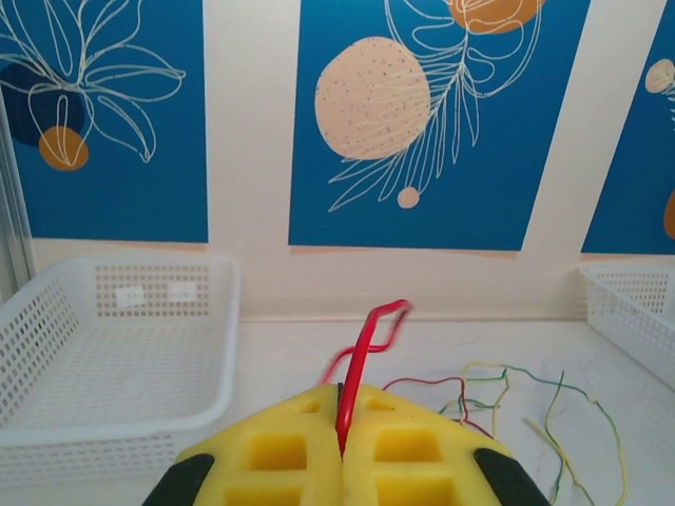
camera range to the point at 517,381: 60.0 cm
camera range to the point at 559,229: 73.6 cm
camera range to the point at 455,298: 76.0 cm
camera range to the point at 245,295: 68.9 cm
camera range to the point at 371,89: 59.2 cm
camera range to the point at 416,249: 70.6 cm
